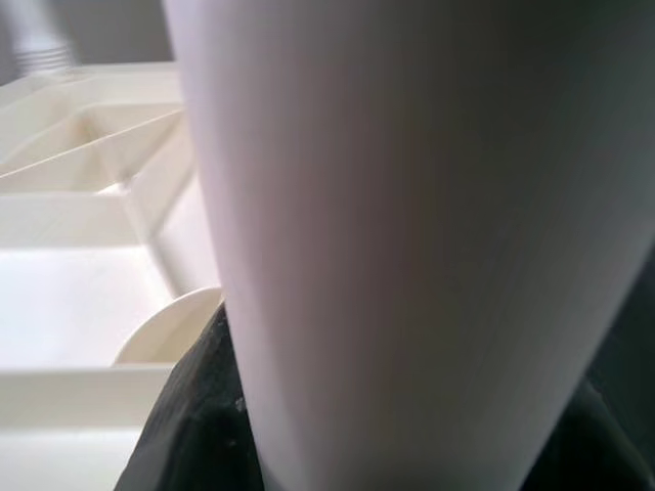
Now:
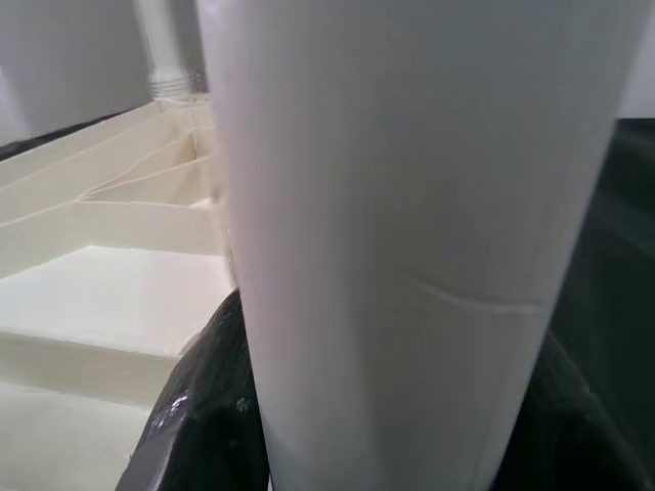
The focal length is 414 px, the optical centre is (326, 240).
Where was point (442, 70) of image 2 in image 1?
out of view
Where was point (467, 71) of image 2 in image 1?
out of view
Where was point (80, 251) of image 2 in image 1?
out of view
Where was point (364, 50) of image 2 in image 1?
out of view
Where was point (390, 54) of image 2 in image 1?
out of view
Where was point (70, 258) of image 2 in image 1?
out of view
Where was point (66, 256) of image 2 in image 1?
out of view
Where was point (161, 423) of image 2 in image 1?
on the gripper
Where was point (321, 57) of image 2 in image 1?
out of view
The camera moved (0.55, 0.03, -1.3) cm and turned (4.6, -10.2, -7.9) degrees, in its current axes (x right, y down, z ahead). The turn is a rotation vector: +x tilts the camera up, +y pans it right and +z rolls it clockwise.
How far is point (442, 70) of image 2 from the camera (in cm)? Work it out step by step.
Match in image 1: out of view, so can't triangulate
Depth: about 4.5 cm
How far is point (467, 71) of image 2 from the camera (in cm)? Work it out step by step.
Match in image 1: out of view, so can't triangulate
Depth: about 4.5 cm
